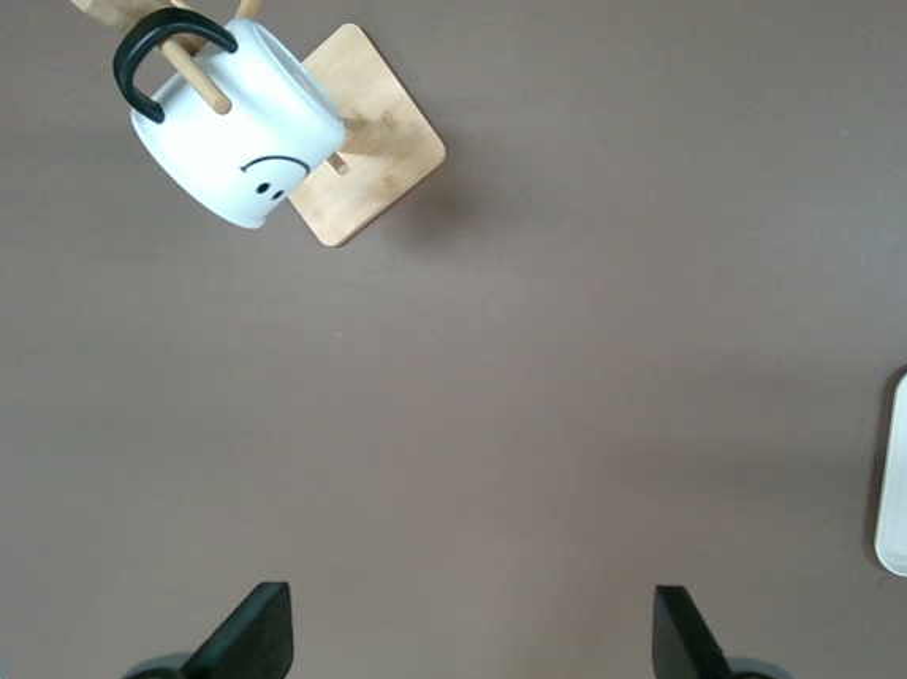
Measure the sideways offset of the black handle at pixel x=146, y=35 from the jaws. 17.2 centimetres to the left
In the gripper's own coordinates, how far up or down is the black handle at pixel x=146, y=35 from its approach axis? 22.4 centimetres up
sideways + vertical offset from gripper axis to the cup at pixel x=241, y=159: 13.8 centimetres to the left and 17.1 centimetres up
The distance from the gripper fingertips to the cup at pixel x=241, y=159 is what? 28.7 centimetres
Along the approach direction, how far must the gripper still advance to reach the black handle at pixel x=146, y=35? 15.8 centimetres
